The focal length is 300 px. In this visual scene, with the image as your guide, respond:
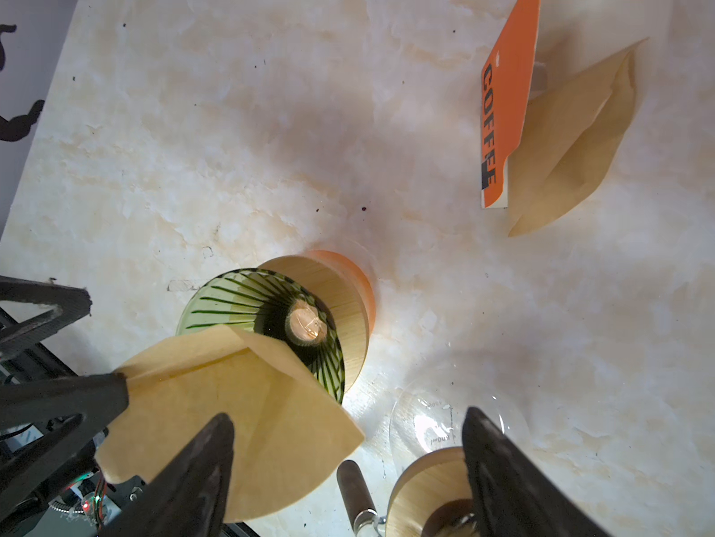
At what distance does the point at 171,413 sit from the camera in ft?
0.430

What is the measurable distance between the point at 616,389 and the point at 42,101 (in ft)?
2.451

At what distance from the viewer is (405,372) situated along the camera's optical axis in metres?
0.293

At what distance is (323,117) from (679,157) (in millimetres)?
293

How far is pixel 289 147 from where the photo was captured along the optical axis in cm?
29.7

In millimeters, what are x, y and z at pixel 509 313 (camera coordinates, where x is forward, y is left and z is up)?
(271, -133, -36)

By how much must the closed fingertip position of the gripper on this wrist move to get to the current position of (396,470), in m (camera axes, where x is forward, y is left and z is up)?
(0.207, -0.042, -0.137)

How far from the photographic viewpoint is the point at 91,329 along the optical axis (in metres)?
0.366

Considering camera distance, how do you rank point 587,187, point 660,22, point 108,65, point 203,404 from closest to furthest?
point 203,404
point 587,187
point 660,22
point 108,65

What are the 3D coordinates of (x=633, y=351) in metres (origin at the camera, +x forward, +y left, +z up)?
(0.256, -0.223, -0.062)

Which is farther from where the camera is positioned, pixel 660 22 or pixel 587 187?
pixel 660 22

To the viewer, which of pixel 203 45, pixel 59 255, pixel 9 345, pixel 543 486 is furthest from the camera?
pixel 59 255

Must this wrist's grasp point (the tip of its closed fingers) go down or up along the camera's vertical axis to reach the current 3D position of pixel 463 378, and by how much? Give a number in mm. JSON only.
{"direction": "down", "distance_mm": 47}

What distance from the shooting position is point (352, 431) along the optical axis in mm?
131

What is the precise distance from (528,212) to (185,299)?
34.9cm

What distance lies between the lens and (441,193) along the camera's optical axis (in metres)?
0.273

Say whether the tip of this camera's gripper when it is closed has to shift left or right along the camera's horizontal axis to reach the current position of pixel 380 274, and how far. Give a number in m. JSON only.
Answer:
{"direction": "right", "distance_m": 0.026}

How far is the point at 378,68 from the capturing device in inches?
10.79

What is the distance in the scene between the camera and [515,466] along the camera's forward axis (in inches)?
2.83

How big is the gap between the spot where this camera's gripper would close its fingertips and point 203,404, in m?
0.076

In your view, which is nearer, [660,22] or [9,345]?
[9,345]

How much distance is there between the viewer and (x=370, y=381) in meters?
0.301

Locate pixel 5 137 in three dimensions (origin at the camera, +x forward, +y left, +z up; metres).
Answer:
(0.386, 0.486, 0.169)

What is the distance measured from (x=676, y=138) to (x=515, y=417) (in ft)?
0.806

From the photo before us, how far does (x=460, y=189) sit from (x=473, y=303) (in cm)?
9.6

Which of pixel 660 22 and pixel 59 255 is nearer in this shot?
pixel 660 22

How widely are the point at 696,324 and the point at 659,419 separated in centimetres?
7.6
